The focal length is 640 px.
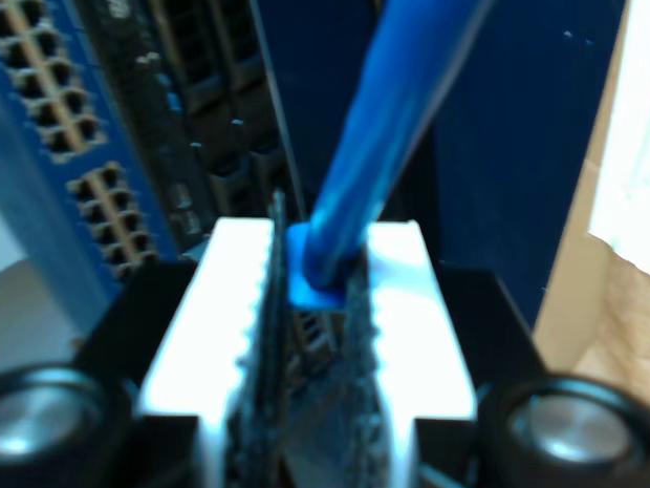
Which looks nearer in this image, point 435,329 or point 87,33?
point 435,329

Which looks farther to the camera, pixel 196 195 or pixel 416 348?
pixel 196 195

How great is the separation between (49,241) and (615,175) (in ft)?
1.12

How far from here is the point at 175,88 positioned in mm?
335

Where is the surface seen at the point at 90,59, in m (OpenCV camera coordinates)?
(-0.111, -0.087, 0.306)

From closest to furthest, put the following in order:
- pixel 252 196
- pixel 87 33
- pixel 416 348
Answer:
pixel 416 348 < pixel 87 33 < pixel 252 196

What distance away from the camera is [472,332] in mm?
81

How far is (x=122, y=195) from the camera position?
1.138 feet

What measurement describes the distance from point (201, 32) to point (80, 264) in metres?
0.15

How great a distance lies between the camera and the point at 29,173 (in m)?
0.33

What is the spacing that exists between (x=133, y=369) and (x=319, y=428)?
46.5 cm

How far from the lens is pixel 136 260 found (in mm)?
370

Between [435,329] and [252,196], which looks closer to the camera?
[435,329]

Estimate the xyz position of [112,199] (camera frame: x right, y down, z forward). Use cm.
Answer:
(-11.4, -2.4, 34.5)

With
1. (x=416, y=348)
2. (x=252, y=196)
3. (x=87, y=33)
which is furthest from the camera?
(x=252, y=196)

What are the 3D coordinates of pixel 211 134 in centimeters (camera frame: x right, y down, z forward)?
(-6.4, -6.1, 36.0)

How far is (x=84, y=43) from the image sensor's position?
30.1cm

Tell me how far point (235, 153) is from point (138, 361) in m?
0.31

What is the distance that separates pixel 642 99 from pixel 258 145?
0.708ft

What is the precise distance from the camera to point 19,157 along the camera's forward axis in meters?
0.33

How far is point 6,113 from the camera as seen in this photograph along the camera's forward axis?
0.984 ft

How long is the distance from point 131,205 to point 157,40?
89mm

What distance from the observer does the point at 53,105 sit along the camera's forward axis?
0.31m
